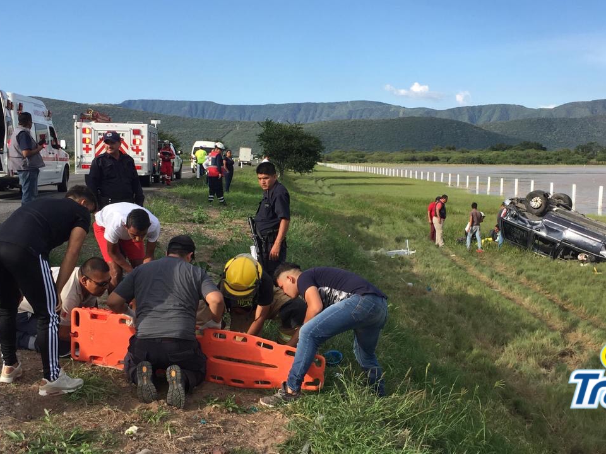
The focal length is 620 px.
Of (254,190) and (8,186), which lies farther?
(254,190)

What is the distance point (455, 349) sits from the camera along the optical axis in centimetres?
788

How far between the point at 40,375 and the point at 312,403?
2.07 m

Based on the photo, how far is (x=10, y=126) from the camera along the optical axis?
562 inches

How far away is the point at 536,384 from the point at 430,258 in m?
6.62

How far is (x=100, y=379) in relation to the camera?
4748 mm

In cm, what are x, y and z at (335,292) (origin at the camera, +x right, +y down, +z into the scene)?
(25, 50, 467)

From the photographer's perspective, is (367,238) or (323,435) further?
(367,238)

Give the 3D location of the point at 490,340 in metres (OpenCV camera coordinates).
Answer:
(2.54, 1.54, 8.24)

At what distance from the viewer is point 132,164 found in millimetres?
7763

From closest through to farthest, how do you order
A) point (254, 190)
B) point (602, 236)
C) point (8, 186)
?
1. point (602, 236)
2. point (8, 186)
3. point (254, 190)

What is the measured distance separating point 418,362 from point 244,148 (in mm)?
74902

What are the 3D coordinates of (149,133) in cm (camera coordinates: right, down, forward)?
(-517, -316, 2117)

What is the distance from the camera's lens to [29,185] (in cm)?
954

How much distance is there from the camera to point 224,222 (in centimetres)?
1289

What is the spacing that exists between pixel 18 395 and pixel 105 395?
0.57m

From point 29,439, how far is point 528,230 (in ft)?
40.1

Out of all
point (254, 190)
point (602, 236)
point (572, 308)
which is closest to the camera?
point (572, 308)

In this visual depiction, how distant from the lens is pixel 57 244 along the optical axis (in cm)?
446

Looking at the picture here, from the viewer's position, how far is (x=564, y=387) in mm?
6716

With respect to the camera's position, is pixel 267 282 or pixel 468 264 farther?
pixel 468 264

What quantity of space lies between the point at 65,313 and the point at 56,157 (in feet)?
41.7

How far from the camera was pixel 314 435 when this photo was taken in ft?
13.1
